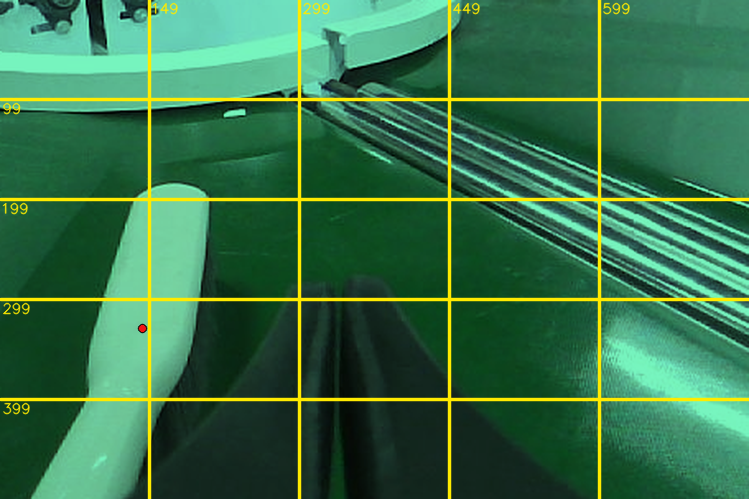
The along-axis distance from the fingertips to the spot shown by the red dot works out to 6.0 inches.
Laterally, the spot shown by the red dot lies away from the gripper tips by 2.7 inches left.
